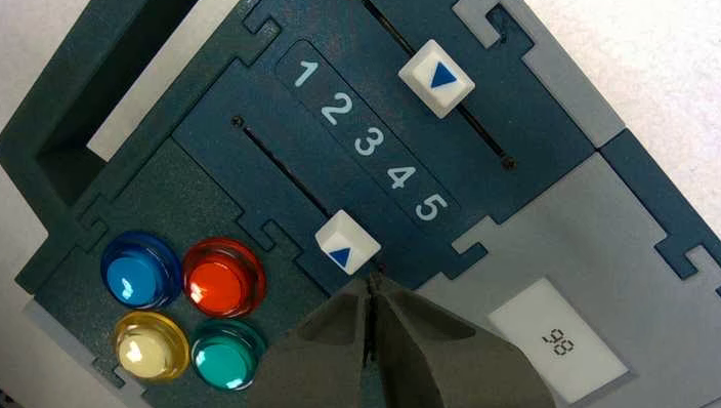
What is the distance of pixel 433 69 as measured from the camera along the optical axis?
0.400 ft

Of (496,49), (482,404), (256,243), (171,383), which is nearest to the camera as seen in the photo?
(482,404)

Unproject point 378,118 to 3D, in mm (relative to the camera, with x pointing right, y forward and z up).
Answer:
(6, 142, 28)

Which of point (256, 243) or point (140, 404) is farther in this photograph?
point (140, 404)

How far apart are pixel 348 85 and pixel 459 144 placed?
4.0 cm

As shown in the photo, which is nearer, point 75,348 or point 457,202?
point 457,202

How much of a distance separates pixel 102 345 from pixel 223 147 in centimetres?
10.6

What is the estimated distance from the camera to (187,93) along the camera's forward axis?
0.480 feet

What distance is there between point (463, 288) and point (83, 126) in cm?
16.2

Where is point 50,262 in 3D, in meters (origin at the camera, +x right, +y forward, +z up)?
(-0.127, 0.171, -0.024)

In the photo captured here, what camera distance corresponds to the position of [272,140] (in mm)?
147

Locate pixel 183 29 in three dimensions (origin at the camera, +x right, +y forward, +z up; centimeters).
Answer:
(-9.4, 22.9, 9.3)

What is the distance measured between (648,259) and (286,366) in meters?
0.130

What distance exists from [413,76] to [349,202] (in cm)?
4.8

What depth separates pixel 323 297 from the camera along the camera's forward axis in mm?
162

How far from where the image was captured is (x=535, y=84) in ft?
0.441

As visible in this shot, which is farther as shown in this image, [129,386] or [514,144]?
[129,386]

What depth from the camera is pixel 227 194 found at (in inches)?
6.11

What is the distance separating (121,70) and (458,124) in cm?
12.5

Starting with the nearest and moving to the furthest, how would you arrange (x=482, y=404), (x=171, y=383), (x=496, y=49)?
(x=482, y=404) → (x=496, y=49) → (x=171, y=383)

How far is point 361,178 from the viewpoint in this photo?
5.84 inches

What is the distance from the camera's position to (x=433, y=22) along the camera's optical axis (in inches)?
5.21

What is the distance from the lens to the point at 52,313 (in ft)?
0.585
